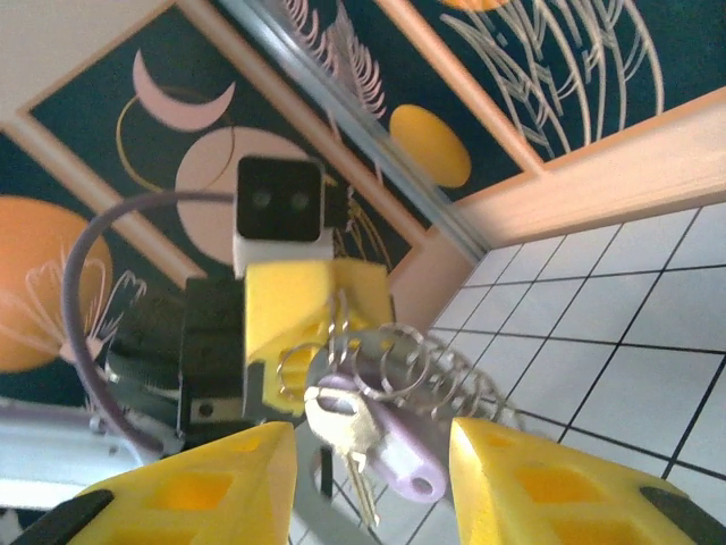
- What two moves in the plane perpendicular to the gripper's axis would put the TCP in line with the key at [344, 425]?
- left by 0.8 cm, down by 2.5 cm
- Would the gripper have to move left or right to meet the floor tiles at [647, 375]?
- right
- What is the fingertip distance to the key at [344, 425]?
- approx. 4.0 cm
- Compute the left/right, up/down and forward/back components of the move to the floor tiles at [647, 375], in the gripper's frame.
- right by 24.7 cm, down by 17.9 cm, forward by 24.4 cm
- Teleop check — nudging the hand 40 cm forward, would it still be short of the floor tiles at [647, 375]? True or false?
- false
